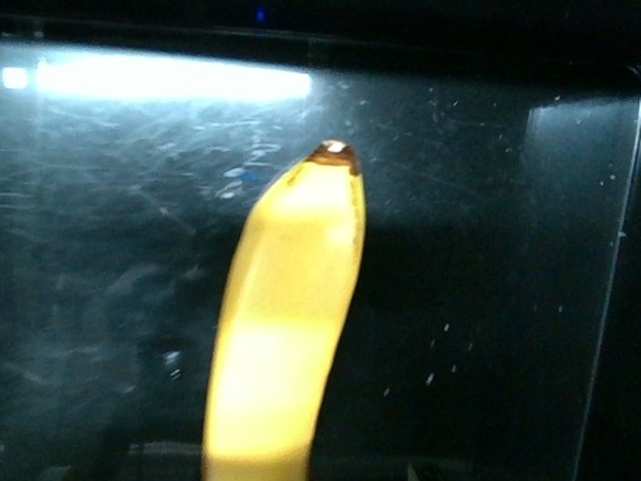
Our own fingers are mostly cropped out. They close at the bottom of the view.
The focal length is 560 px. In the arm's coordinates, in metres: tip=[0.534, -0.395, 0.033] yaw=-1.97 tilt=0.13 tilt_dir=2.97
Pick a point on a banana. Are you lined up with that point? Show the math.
Banana: pixel (284, 332)
Going straight down, the gripper lands at: (245, 476)
Offset right in the image ≈ 0.012 m
Offset up in the image ≈ 0.043 m
Image right, in the arm's axes = (cos(yaw), sin(yaw)) = (cos(-1.97), sin(-1.97)) = (-0.389, -0.921)
Image up, in the arm's axes = (-sin(yaw), cos(yaw)) = (0.921, -0.389)
Move = offset right * image right + offset up * image up = 0.012 * (-0.389, -0.921) + 0.043 * (0.921, -0.389) = (0.035, -0.028) m
Target = tip + move = (0.534, -0.395) + (0.035, -0.028) = (0.569, -0.423) m
Distance to move = sqrt(0.035^2 + (-0.028)^2) = 0.045 m
Lined up (within 0.02 m)? 0.045 >= 0.02, so no
